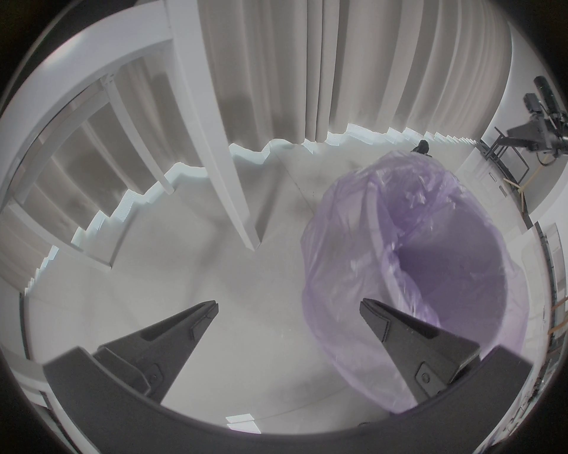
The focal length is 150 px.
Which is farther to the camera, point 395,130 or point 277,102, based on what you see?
point 395,130

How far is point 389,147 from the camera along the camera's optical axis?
58.3 centimetres

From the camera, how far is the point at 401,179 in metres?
0.148

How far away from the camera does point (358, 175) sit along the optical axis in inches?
5.37

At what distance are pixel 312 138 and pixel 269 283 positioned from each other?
1.638 feet

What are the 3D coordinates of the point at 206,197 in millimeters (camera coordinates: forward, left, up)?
(428, 236, 91)

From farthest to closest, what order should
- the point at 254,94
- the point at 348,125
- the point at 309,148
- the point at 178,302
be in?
the point at 348,125
the point at 309,148
the point at 254,94
the point at 178,302

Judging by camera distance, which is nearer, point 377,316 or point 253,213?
point 377,316

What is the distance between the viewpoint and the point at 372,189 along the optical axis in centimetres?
11.9

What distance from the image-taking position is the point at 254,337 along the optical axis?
25.0 centimetres

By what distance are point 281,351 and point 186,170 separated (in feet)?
2.104

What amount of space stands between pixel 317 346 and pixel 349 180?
28.9cm

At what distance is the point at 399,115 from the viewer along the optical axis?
536 millimetres

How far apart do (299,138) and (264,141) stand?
125mm

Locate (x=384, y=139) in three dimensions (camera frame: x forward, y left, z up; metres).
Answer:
(0.621, -0.510, 0.446)

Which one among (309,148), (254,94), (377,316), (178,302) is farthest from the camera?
(309,148)

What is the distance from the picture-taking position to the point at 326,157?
0.519 meters

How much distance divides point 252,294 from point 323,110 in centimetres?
56.7

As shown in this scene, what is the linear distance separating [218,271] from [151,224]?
0.293 metres

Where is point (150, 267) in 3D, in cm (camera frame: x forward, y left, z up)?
(31.3, 35.0, -10.4)

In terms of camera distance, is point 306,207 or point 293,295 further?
point 306,207

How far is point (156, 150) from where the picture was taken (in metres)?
0.386

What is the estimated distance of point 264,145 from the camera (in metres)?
0.495
